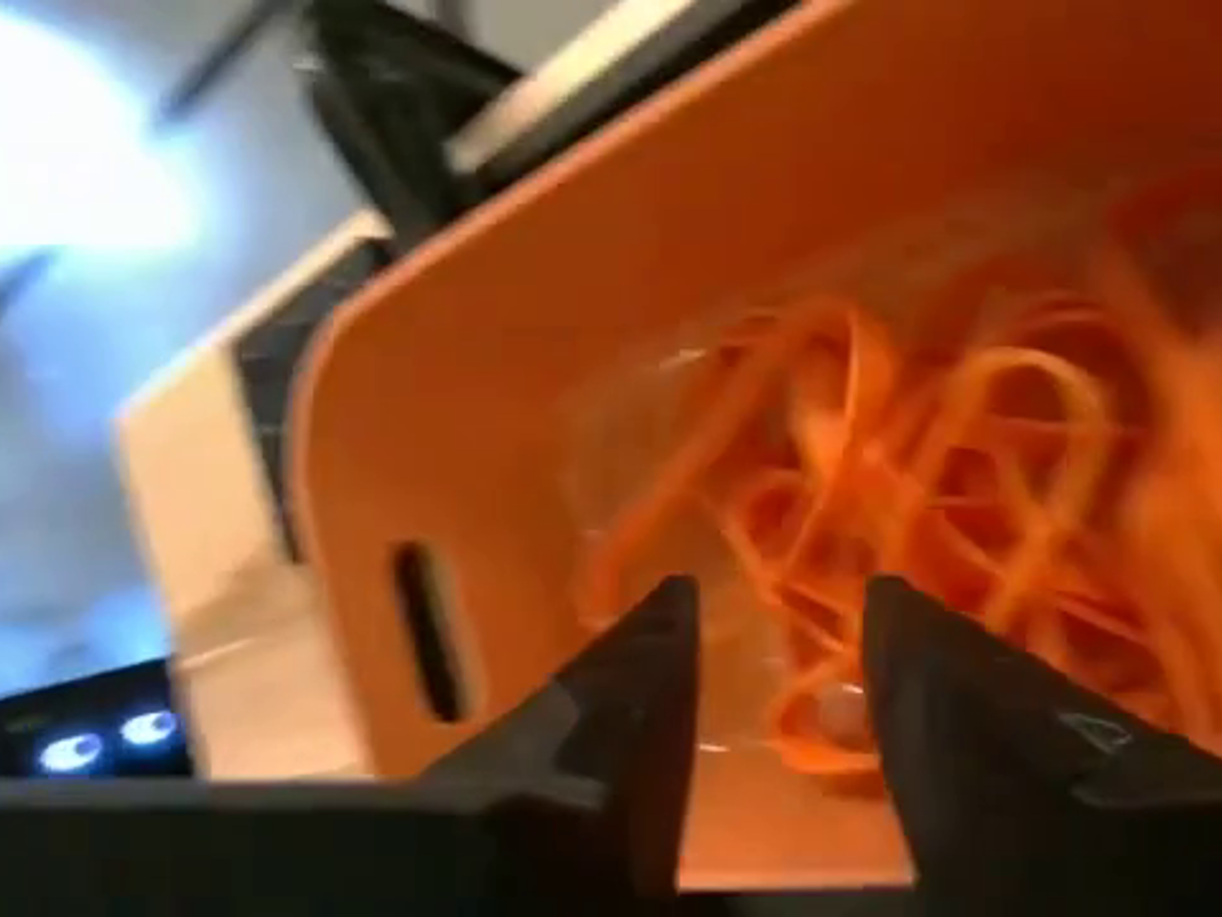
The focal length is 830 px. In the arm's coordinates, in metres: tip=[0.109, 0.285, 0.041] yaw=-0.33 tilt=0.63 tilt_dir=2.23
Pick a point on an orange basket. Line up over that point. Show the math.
Orange basket: pixel (884, 103)
Spot straight below the gripper: (849, 586)
Error right in the picture ≈ 0.010 m
Error up in the picture ≈ 0.070 m
Picture right, in the arm's axes = (cos(yaw), sin(yaw)) = (cos(-0.33), sin(-0.33)) = (0.946, -0.324)
Picture up, in the arm's axes = (-sin(yaw), cos(yaw)) = (0.324, 0.946)
Move = error right × picture right + error up × picture up = 0.010 × (0.946, -0.324) + 0.070 × (0.324, 0.946) = (0.032, 0.063) m
Target = tip + move = (0.109, 0.285) + (0.032, 0.063) = (0.141, 0.348) m
Distance to move = √(0.032² + 0.063²) = 0.071 m
Lined up before the move (within 0.02 m)? 0.071 ≥ 0.02, so no
